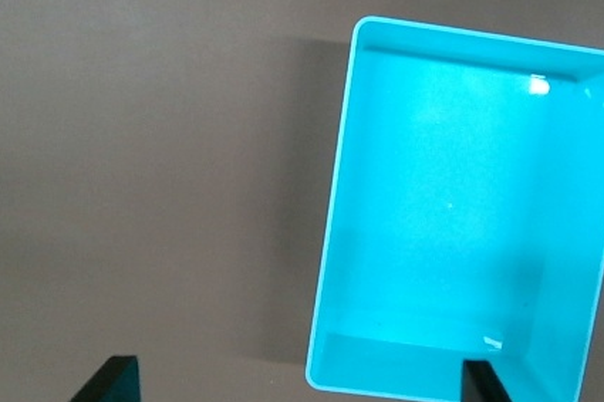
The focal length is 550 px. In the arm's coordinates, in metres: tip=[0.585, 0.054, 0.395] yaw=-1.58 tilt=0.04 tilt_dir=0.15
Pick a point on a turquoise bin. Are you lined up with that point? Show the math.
Turquoise bin: at (482, 155)
Going straight down, the gripper lands at: (327, 220)
Error right in the picture ≈ 0.156 m
Error up in the picture ≈ 0.043 m
Picture right, in the arm's axes = (cos(yaw), sin(yaw)) = (cos(-1.58), sin(-1.58)) = (-0.009, -1.000)
Picture up, in the arm's axes = (-sin(yaw), cos(yaw)) = (1.000, -0.009)
Move = error right · picture right + error up · picture up = 0.156 · (-0.009, -1.000) + 0.043 · (1.000, -0.009) = (0.042, -0.156) m
New position = tip + move = (0.585, 0.054) + (0.042, -0.156) = (0.627, -0.102) m
Distance to move = √(0.042² + (-0.156)²) = 0.162 m
Lined up (within 0.02 m)? 0.162 ≥ 0.02, so no
